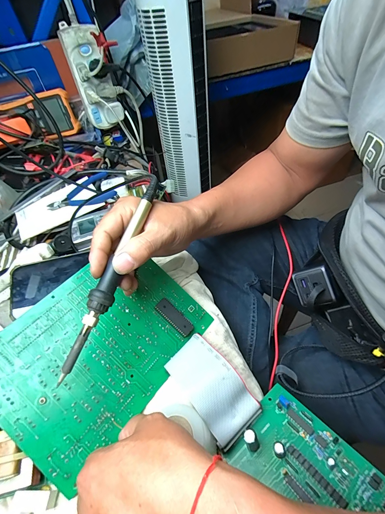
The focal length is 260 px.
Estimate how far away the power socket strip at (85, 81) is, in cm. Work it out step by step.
Opposite edges: (75, 24), (110, 128)
Physical span ~ 23.2 cm
Span in the image = sqrt((110 - 75)**2 + (128 - 24)**2) = 110 px
Depth = focal length * physical span / span in the image = 260 * 23.2 / 110 = 54.8 cm
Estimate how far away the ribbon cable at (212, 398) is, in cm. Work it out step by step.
Opposite edges: (183, 346), (243, 430)
Physical span ~ 10.4 cm
Span in the image = sqrt((243 - 183)**2 + (430 - 346)**2) = 103 px
Depth = focal length * physical span / span in the image = 260 * 10.4 / 103 = 26.3 cm
